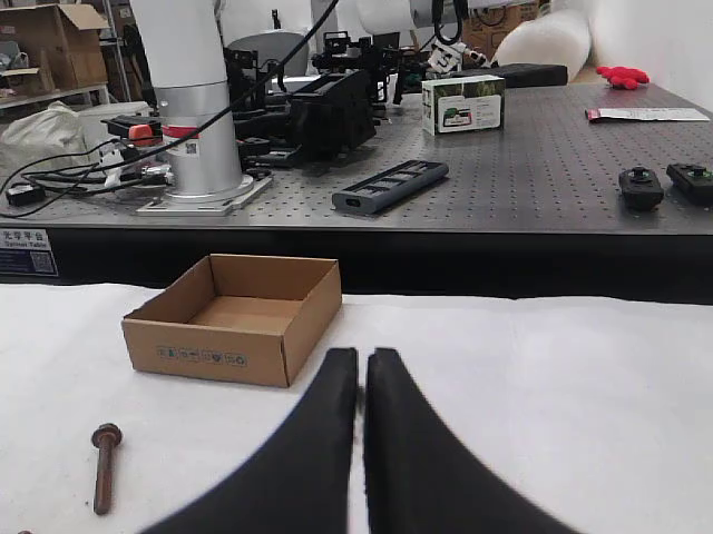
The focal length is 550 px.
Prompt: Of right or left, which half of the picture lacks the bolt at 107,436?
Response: Right.

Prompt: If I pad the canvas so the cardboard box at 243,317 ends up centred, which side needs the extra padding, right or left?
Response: Left.

